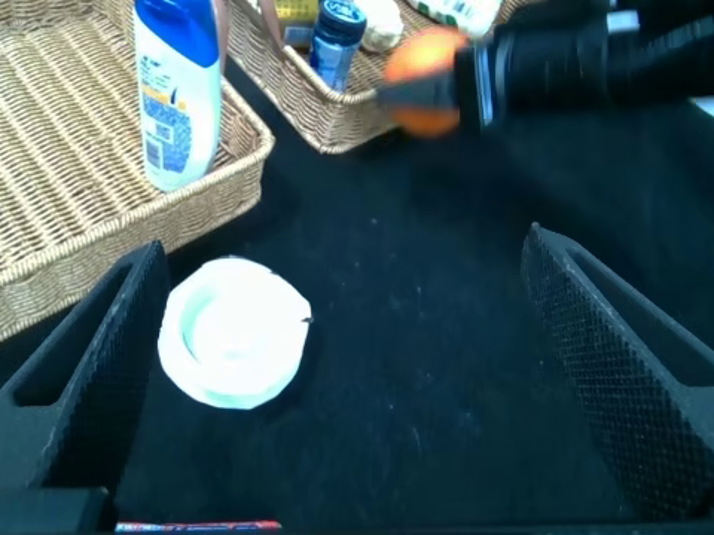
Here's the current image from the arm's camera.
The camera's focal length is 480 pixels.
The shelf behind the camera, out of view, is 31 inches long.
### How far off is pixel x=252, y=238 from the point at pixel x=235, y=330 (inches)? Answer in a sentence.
distance from the point at pixel x=235, y=330 to pixel x=252, y=238 is roughly 3.7 in

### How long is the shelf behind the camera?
31 inches

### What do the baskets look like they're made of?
They look like woven wicker or a similar fibre.

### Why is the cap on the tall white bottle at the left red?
It's blue, not red.

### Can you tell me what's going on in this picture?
A robot's gripper looks down on a dark tabletop with a round white object and baskets of goods, while another dark gripper holds something round and orange.

